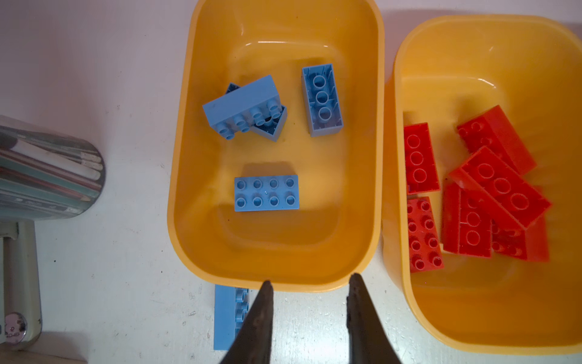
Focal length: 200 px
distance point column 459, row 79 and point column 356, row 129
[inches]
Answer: 5.3 inches
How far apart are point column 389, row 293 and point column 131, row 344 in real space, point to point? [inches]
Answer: 10.7 inches
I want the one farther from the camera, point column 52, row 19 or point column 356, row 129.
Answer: point column 52, row 19
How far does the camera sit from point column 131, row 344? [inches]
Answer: 8.3 inches
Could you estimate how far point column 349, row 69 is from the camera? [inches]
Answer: 8.9 inches
